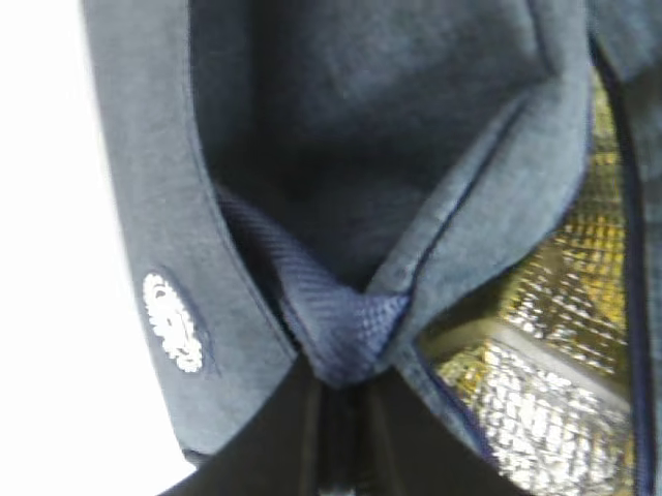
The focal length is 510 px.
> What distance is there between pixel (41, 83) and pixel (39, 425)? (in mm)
around 142 mm
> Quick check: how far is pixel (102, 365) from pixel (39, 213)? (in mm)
around 69 mm
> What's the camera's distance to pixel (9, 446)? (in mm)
around 203 mm
